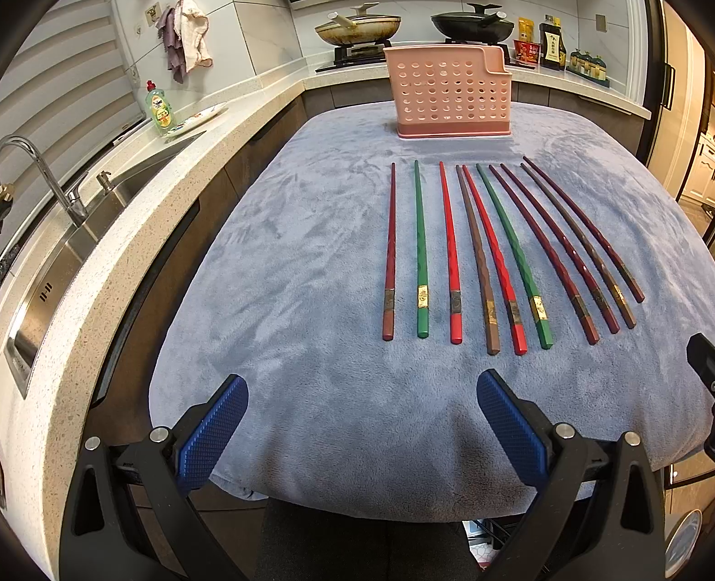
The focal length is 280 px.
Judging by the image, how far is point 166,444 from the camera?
0.060m

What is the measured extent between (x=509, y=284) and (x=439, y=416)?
0.108 m

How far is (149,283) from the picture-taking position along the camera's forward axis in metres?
0.251

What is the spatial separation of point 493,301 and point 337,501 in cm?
16.5

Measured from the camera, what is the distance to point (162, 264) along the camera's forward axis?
0.272m

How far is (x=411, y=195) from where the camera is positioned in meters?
0.280

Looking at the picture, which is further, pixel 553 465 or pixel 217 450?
pixel 217 450

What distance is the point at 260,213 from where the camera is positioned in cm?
31.5

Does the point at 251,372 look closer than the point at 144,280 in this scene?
Yes

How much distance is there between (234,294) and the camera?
24.1cm

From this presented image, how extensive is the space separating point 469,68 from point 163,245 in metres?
0.461

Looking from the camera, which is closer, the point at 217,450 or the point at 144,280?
the point at 217,450

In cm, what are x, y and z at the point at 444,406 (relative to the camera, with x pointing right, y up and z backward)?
(5.2, -6.8, -15.0)

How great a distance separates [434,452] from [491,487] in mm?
42

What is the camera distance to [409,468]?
0.433 ft

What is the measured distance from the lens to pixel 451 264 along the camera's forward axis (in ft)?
0.687

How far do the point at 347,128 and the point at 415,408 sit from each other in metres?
0.474

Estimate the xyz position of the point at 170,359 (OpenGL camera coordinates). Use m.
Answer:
(-0.171, -0.063, -0.209)

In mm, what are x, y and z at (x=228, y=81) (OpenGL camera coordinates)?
(-429, 688, -661)

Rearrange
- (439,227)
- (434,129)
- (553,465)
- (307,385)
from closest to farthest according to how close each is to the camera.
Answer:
(553,465), (307,385), (439,227), (434,129)

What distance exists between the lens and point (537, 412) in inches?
2.92

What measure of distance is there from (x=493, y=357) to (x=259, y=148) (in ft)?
1.864

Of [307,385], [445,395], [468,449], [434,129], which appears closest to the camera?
[468,449]
